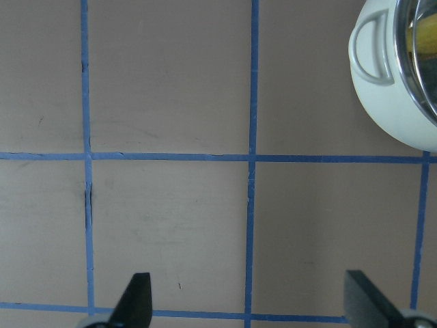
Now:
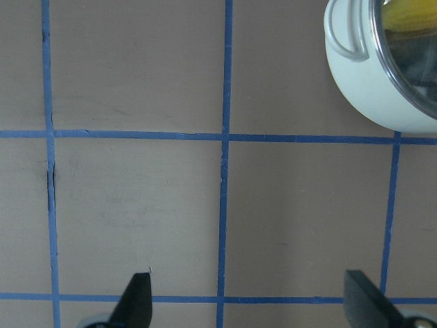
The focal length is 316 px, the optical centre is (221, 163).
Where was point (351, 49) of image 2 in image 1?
[376, 75]
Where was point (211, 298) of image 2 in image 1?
[238, 314]
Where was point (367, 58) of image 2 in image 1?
[392, 83]
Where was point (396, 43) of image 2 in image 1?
[422, 65]
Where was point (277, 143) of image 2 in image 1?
[303, 164]
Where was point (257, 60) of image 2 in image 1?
[282, 83]
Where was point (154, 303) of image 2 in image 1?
[184, 318]
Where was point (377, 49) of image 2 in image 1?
[403, 76]
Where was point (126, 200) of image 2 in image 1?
[157, 218]
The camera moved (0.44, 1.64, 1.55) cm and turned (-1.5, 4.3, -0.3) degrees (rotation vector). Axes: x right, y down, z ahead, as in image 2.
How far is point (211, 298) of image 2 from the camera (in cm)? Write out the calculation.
Match in image 1: (238, 314)
Lens distortion: small
Corrected for the turn = (238, 314) rotated by (1.5, -4.3, 0.3) degrees = (213, 304)
Parallax in y = 304 − 298 = 6 px, too small to triangulate
Depth ≈ 46.3 cm
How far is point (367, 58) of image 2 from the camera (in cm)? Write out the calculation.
Match in image 1: (392, 83)
Lens distortion: small
Corrected for the turn = (392, 83) rotated by (1.5, -4.3, 0.3) degrees = (364, 78)
Parallax in y = 78 − 58 = 20 px
Pixels from centre = 78 − 163 = -85 px
Depth = (focal length × move down − pixels from centre × move ahead) ÷ parallax = (316 × 1.64 − (-85) × 1.55) ÷ 20 = (518.24 − (-131.75)) ÷ 20 = 649.99 ÷ 20 = 32.5 cm
